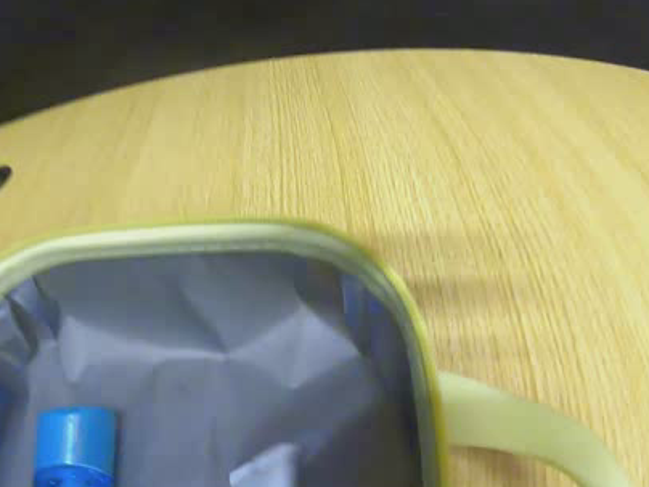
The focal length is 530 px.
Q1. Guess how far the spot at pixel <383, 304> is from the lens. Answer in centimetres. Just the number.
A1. 18.9

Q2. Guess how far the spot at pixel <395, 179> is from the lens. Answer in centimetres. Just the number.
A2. 32.7

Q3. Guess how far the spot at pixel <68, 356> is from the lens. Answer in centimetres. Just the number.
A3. 24.4

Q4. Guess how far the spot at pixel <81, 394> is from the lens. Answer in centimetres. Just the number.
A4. 23.2

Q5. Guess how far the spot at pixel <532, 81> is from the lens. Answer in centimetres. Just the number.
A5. 41.1

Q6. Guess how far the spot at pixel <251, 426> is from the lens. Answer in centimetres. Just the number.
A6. 21.7

